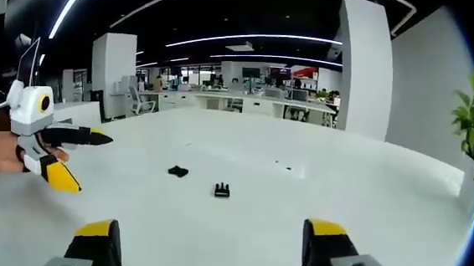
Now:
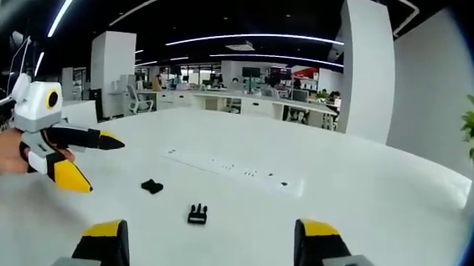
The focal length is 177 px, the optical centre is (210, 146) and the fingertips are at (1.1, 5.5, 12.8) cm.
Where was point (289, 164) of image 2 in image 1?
[291, 159]
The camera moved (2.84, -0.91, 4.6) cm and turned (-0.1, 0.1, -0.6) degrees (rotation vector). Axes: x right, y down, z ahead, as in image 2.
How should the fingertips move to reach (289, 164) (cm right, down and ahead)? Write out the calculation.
In image 1: (291, 159)
Lens distortion: small
Corrected for the turn = (291, 159) rotated by (0.1, -0.1, 0.6) degrees = (290, 160)
Disparity in y = 160 - 164 = -4 px, too small to triangulate
Depth ≈ 33.1 cm
Right of the camera ≈ 15.9 cm
Down from the camera ≈ 3.6 cm
From the fingertips = (right, down, depth) - fingertips = (15.9, 3.6, 33.1) - (1.1, 5.5, 12.8) = (14.8, -1.9, 20.3) cm
Between the fingers? no
